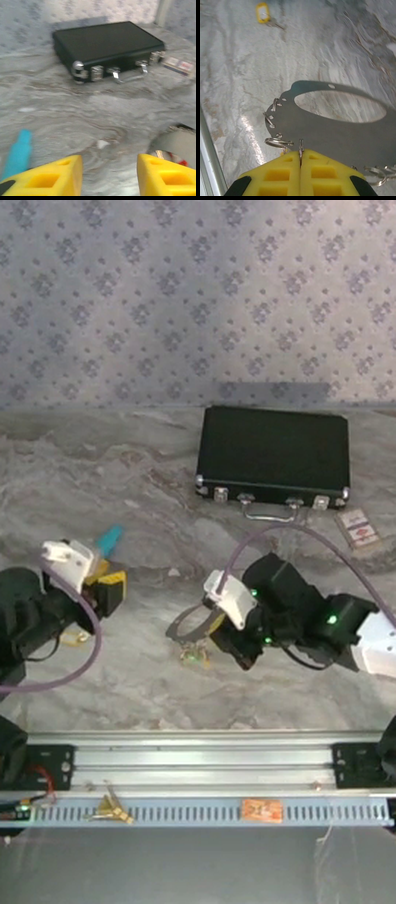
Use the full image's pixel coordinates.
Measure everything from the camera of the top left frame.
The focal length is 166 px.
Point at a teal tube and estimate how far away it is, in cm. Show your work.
Position in the image: (18, 154)
Edges: (8, 154), (29, 160)
Size in pixels = √((29 - 8)² + (160 - 154)²) = 22 px
Physical size ≈ 3.3 cm
Depth = focal length · physical size / size in pixels = 166 · 3.3 / 22 = 24.9 cm
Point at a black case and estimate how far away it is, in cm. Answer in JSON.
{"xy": [104, 44], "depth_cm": 45.3}
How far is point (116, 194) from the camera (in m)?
0.25
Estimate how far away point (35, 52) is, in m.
0.52
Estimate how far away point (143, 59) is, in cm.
47.1
